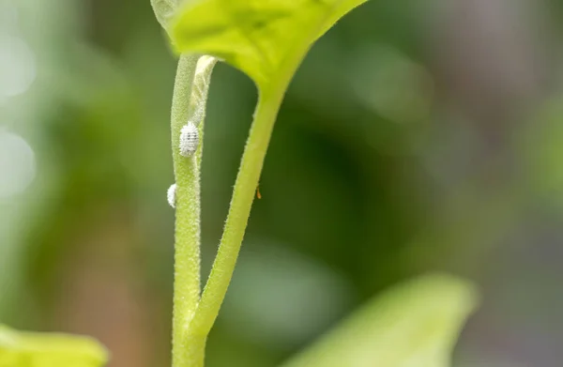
the plant stem @ (239, 207) max extent: 28 mm
the plant stem @ (239, 207) depth value: 100 mm
